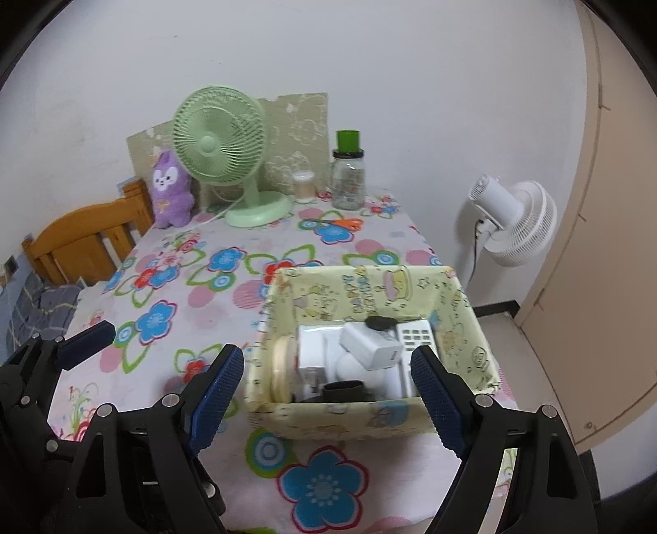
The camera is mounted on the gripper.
**Question:** closer to camera: the white charger block at x=372, y=347 or the small cup at x=304, y=187?
**Answer:** the white charger block

**Question:** How far away does the yellow cartoon-print fabric box at x=341, y=419 sit from the point where this was shot? Give it in metres.
**Answer:** 0.149 metres

**Question:** Of the two, the green desk fan at x=223, y=152 and the purple plush toy at x=170, y=191, which is closest to the camera?
**Answer:** the green desk fan

